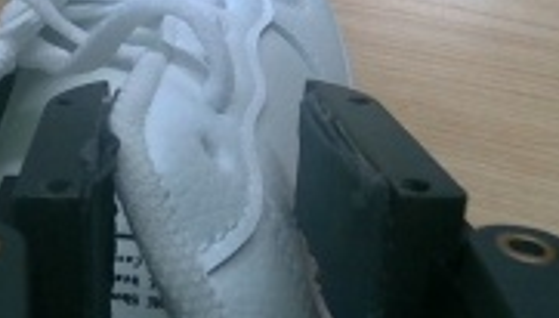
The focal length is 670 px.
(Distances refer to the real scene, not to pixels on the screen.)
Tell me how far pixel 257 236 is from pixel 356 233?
1.8 centimetres

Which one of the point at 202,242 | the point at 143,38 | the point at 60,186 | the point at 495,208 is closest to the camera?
the point at 60,186

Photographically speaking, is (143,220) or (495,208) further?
(495,208)

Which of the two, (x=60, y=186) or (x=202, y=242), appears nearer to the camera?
(x=60, y=186)

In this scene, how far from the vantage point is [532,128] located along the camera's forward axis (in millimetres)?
229

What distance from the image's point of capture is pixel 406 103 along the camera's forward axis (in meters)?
0.233

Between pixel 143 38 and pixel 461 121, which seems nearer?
pixel 143 38

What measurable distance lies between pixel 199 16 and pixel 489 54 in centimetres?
14.6

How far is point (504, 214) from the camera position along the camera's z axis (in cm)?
21.1

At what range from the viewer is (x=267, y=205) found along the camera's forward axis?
103mm

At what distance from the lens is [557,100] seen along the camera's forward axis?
9.28 inches

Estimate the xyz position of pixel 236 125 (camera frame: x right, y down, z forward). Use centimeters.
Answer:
(-0.8, -0.6, 11.5)

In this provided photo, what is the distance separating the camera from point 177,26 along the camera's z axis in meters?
0.130

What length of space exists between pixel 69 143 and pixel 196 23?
0.055m

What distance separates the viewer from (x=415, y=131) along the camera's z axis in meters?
0.227

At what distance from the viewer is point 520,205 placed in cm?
21.3

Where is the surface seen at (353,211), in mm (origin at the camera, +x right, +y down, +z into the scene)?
(8, 6, 85)

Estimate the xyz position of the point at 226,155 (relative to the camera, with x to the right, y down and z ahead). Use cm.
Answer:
(-0.8, -0.1, 10.6)

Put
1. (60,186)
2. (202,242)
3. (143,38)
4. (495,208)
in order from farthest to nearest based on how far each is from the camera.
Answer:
(495,208) > (143,38) > (202,242) > (60,186)

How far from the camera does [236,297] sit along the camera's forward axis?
0.300 feet

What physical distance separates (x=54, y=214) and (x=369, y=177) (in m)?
0.036

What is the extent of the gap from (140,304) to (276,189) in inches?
1.10
